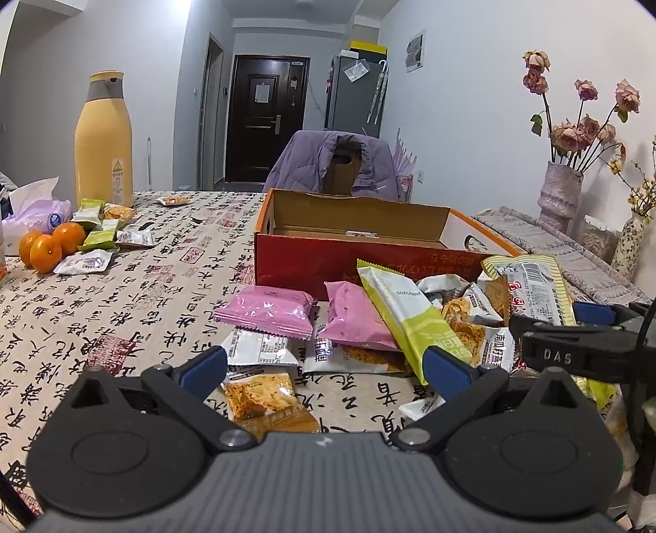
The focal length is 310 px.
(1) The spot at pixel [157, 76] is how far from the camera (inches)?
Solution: 79.2in
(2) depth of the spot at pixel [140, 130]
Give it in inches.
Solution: 86.9in
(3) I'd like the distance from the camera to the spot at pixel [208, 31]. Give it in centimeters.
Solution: 242.4cm
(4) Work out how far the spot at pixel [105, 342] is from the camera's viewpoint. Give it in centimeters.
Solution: 20.9cm
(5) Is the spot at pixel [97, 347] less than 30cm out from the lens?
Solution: yes
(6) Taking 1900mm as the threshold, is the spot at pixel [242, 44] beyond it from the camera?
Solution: yes
